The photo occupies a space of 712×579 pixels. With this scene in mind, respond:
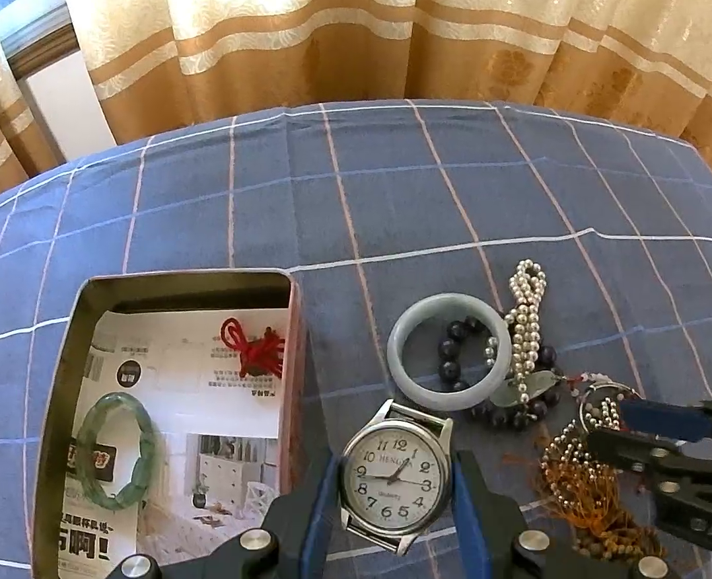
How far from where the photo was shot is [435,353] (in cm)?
24.7

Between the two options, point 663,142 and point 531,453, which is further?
point 663,142

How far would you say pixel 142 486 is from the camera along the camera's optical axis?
188mm

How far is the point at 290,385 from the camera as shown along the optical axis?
19.5 centimetres

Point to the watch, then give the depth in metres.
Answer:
(395, 476), 0.105 metres

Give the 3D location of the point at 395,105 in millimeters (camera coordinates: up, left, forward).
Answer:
(190, -37, 385)

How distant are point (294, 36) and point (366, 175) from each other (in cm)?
41.5

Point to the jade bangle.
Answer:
[450, 352]

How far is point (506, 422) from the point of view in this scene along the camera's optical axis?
8.62 inches

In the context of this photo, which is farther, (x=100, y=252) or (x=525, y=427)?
(x=100, y=252)

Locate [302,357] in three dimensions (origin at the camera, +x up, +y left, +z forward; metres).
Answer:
(-0.039, 0.031, 0.230)

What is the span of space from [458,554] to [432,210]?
243mm

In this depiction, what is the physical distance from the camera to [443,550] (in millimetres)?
182

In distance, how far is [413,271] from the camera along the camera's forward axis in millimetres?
279

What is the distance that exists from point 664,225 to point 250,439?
42.1cm

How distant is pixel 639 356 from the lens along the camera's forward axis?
24.3 centimetres

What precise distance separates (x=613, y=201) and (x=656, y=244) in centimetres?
6.0

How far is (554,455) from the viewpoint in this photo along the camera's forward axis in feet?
0.682

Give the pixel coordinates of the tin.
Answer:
(57, 379)

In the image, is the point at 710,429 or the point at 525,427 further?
the point at 525,427
